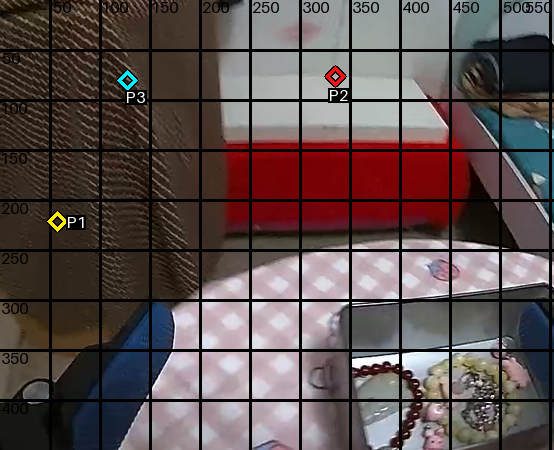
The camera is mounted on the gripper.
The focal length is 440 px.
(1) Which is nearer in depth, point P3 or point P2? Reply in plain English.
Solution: The nearer to the camera, of point P3 and point P2, is point P3.
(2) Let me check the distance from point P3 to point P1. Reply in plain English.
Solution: Straight-line distance, point P3 to point P1: 267 millimetres.
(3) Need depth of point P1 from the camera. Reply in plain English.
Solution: Point P1 has a depth from the camera of 627 millimetres.
